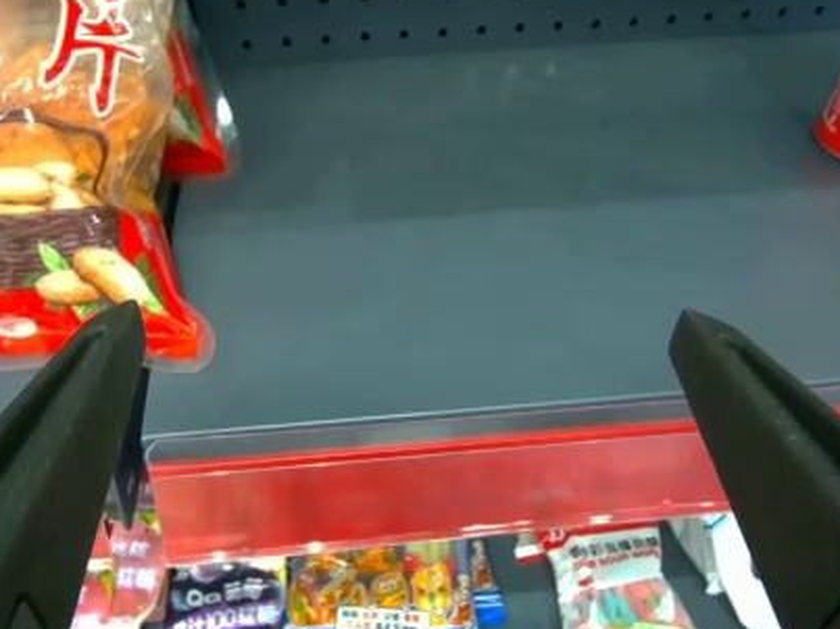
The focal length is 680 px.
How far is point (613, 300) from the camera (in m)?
0.275
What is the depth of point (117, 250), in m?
0.244
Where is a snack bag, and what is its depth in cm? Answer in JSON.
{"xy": [378, 598], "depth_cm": 53.9}
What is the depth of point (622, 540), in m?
0.585
